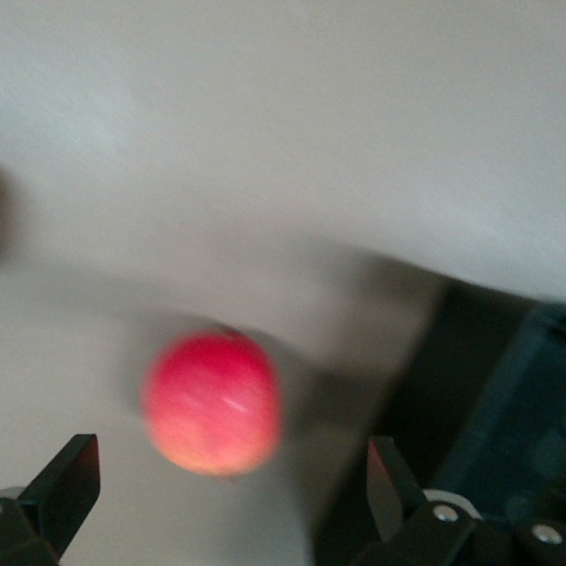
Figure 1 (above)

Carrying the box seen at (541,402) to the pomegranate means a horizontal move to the left in the frame.
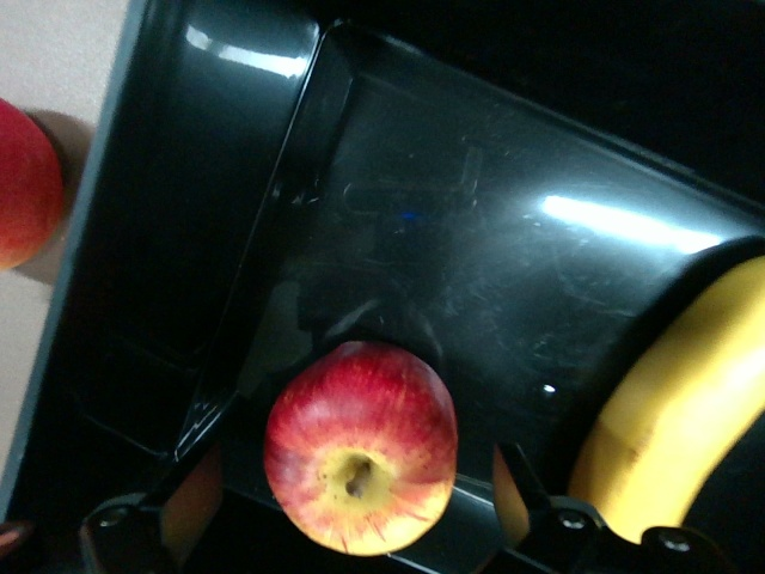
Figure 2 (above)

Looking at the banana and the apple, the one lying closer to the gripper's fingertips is the apple.
